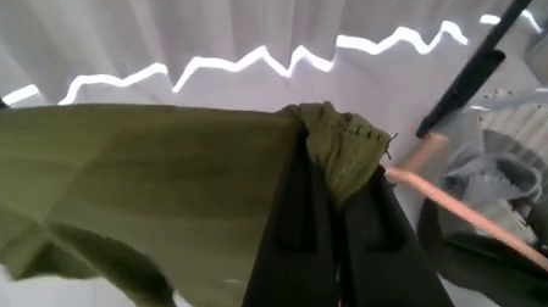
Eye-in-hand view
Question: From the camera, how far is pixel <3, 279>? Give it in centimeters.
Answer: 113.4 cm

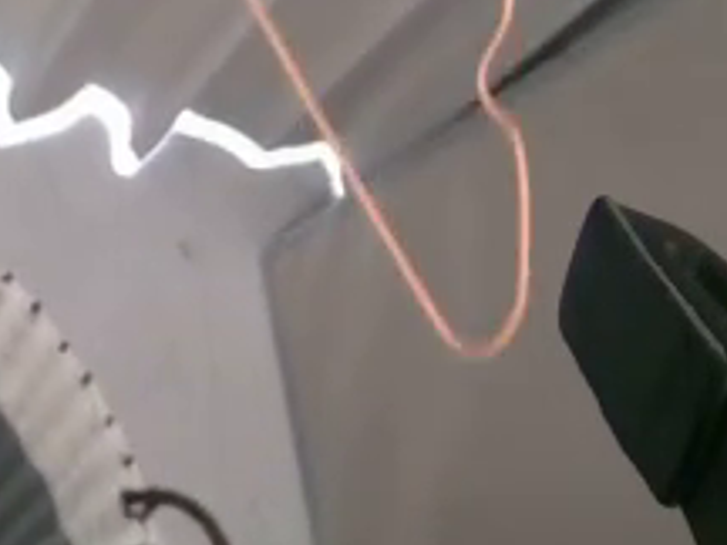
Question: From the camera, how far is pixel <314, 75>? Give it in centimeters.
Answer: 156.8 cm

